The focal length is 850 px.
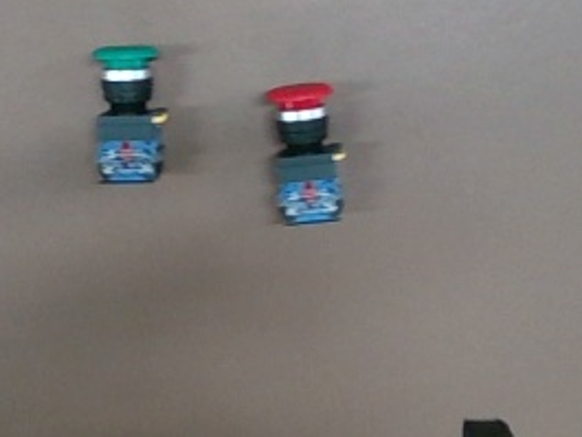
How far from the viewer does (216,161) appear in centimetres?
51.4

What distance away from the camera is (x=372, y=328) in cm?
53.2

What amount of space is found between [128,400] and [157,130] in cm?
17.7

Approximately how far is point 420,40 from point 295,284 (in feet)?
0.542

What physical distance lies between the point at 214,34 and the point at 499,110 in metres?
0.175

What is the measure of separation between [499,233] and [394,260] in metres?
0.065

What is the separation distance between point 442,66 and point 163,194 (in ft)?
0.604

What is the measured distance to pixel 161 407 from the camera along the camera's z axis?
548 millimetres

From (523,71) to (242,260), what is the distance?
0.202m

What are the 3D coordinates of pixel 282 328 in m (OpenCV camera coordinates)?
(-0.006, 0.066, 0.534)

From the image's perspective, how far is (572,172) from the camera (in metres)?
0.506

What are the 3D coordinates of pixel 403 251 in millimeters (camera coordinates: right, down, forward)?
(67, 19, 521)

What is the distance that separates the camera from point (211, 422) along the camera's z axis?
0.549 metres

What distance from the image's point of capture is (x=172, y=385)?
1.787ft

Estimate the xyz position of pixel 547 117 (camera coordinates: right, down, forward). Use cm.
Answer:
(15.1, -6.0, 50.0)

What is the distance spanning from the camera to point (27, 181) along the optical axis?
0.521 m

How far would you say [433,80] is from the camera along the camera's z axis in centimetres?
49.8

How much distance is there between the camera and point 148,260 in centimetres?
52.9
